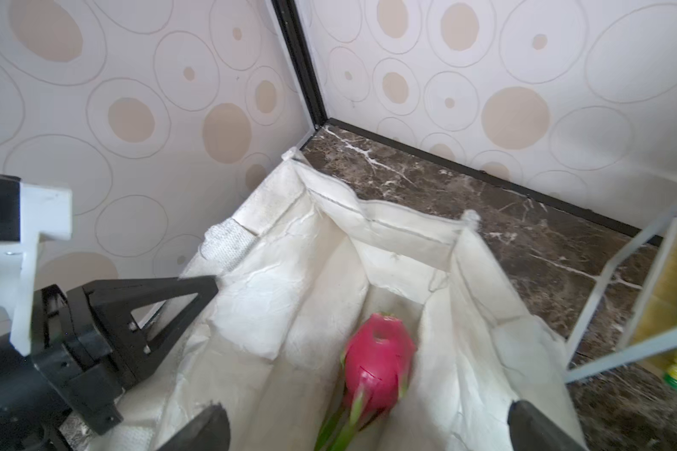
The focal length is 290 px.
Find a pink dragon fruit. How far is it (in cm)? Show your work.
Location: (380, 355)
Edges: (342, 385), (397, 402)
Apparent span = sqrt((397 - 342)^2 + (402 - 385)^2) = 58 px
Physical span: about 7.0 cm
Distance = focal length * physical span / apparent span = 290 * 7.0 / 58 = 35.0 cm
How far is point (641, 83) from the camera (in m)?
0.353
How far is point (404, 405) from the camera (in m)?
0.368
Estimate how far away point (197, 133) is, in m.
0.505
